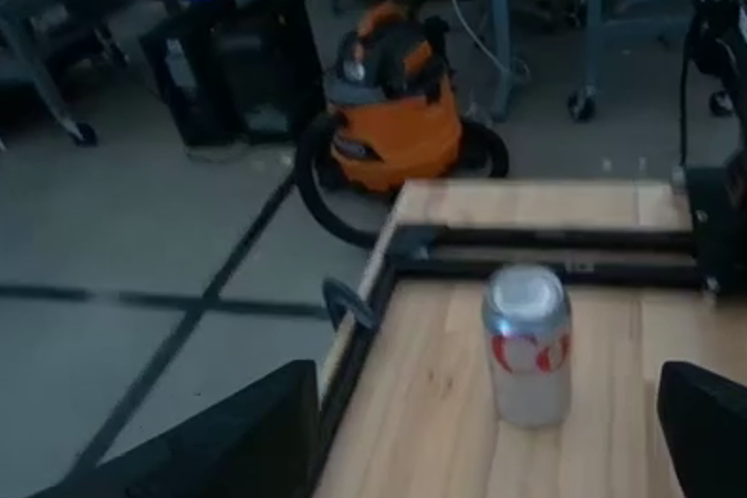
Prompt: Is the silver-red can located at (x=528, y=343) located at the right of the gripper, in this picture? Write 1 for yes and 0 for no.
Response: 1

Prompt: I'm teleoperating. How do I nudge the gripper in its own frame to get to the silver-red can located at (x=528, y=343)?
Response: 1.8 inches to the right, 5.0 inches down, 11.6 inches forward

